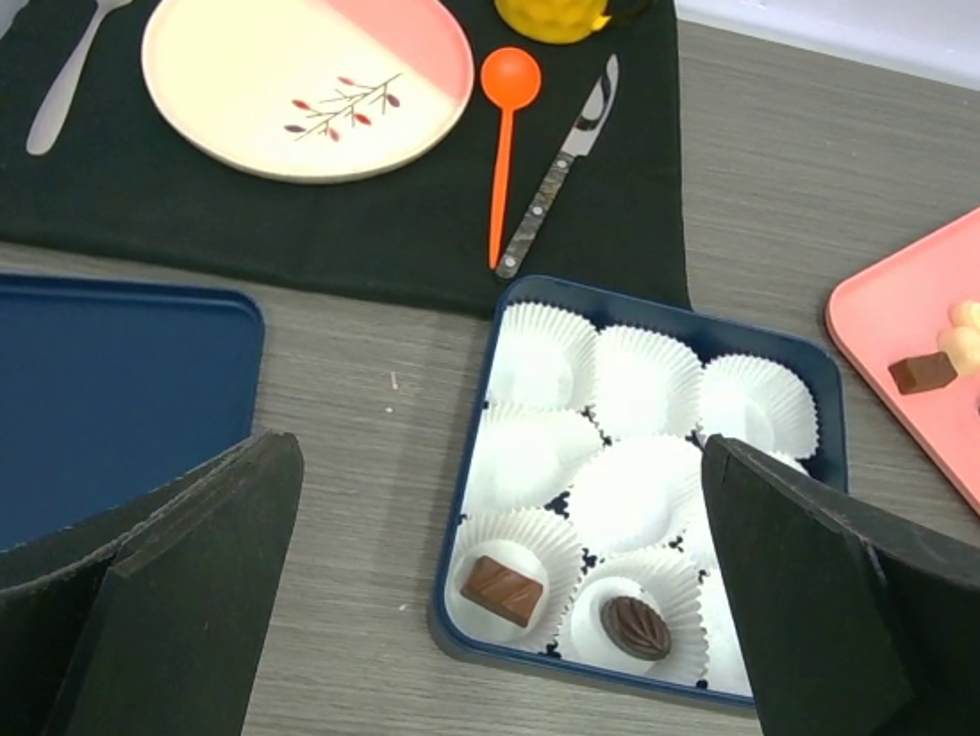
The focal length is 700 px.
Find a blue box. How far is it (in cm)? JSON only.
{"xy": [714, 336], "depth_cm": 38.1}
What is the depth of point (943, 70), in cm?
61.0
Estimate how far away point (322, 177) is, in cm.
41.3
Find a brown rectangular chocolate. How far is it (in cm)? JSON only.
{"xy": [504, 592], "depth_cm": 32.3}
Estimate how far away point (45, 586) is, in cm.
7.0
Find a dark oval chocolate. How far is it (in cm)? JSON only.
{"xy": [634, 627], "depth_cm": 32.7}
